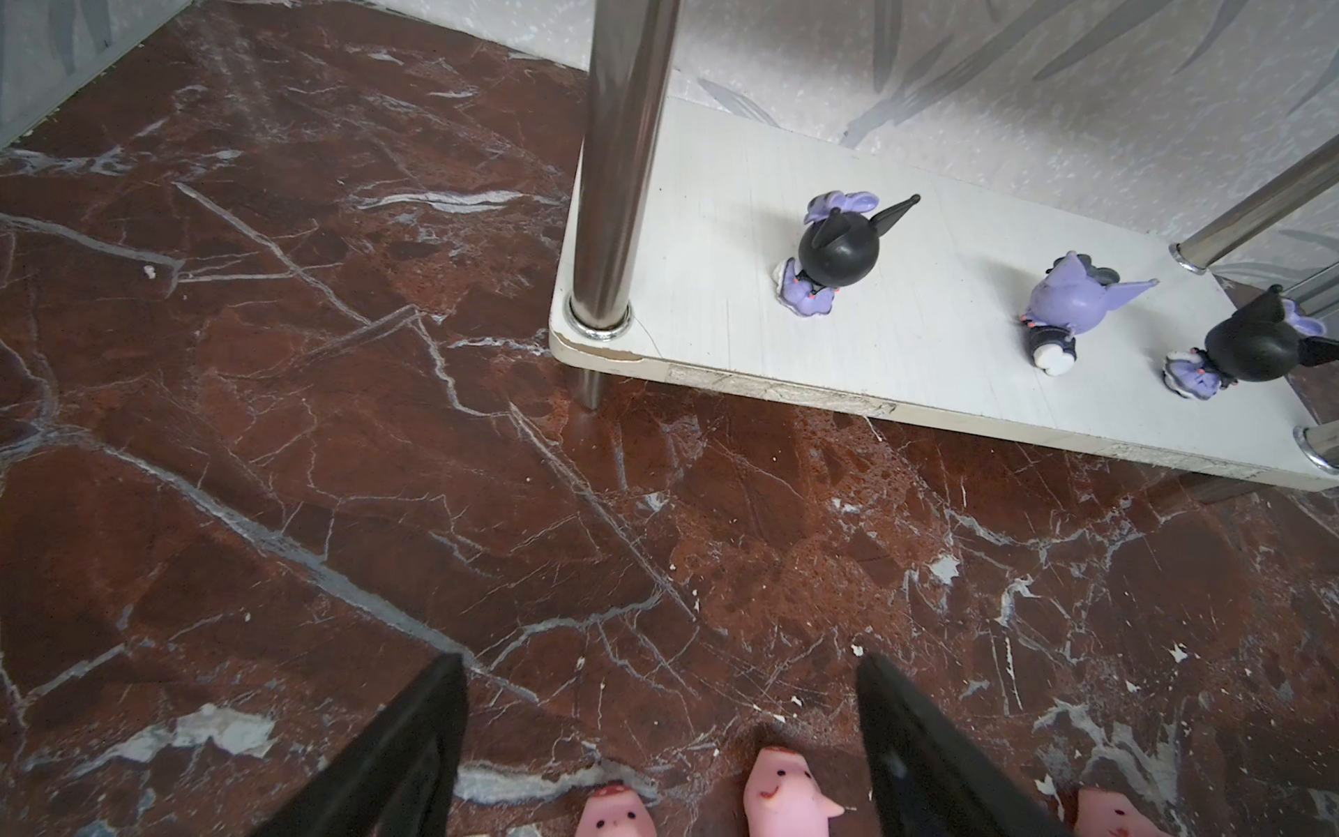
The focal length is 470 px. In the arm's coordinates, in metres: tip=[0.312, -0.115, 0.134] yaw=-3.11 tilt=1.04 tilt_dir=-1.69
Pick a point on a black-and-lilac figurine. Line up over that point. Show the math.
Black-and-lilac figurine: pixel (839, 242)
Where the gripper would land: (589, 702)
Offset right in the image ~ 0.081 m
Offset up in the image ~ 0.163 m
Image right, in the arm's axes = (cos(yaw), sin(yaw)) = (cos(-3.11), sin(-3.11)) = (-1.000, -0.032)
Image up, in the arm's axes = (-sin(yaw), cos(yaw)) = (0.032, -1.000)
Move = offset right * image right + offset up * image up = 0.081 * (-1.000, -0.032) + 0.163 * (0.032, -1.000) = (-0.076, -0.166) m
New position = tip + move = (0.312, -0.115) + (-0.076, -0.166) = (0.236, -0.281) m
Distance to move = sqrt((-0.076)**2 + (-0.166)**2) = 0.183 m
Lined up before the move (within 0.02 m)? 0.183 >= 0.02, so no
